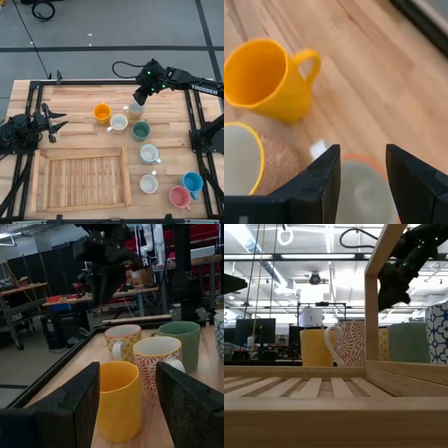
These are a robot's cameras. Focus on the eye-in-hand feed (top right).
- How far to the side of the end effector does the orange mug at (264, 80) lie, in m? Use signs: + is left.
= 0.130
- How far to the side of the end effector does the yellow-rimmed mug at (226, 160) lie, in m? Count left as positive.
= 0.136
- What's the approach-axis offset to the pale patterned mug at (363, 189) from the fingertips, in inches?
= 4.8
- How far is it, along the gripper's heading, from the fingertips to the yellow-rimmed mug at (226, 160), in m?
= 0.090
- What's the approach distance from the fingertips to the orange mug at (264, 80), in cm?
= 20.8
